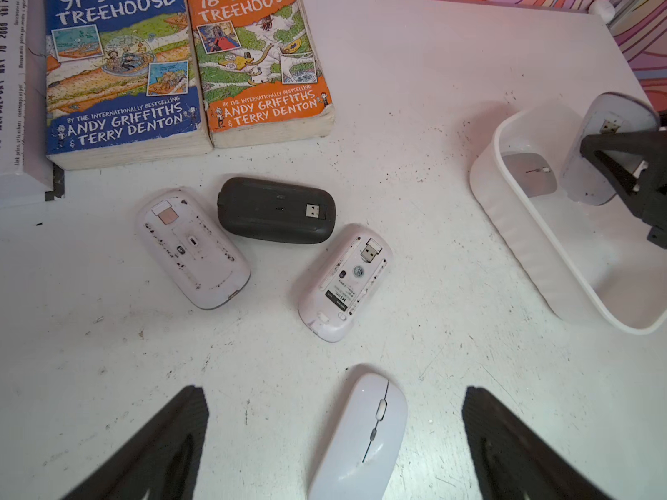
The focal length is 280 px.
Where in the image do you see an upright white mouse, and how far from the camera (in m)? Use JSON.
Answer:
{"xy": [362, 437], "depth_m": 0.229}

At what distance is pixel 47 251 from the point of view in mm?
250

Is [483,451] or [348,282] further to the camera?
[348,282]

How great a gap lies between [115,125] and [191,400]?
0.28 metres

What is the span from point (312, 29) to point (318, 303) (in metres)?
0.35

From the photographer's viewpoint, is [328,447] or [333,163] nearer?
[328,447]

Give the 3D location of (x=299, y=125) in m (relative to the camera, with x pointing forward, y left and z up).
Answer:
(0.302, 0.037, 0.127)

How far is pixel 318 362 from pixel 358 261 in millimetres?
96

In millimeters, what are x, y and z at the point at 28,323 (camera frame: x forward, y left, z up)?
(234, 244, -54)

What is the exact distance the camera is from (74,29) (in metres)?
0.28

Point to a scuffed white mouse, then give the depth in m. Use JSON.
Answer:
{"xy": [193, 246], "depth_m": 0.247}

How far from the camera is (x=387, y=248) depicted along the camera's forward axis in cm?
28.2

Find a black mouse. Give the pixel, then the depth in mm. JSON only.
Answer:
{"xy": [275, 211], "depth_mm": 268}

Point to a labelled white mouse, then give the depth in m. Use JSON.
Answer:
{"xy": [343, 282], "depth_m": 0.261}

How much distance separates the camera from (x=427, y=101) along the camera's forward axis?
1.243 feet

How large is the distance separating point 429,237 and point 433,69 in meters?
0.25

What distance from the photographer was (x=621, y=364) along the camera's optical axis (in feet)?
1.04

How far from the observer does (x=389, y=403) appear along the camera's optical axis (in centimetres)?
24.4

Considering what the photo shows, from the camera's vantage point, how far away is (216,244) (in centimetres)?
25.0

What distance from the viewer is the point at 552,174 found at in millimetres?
380

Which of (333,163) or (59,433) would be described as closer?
(59,433)
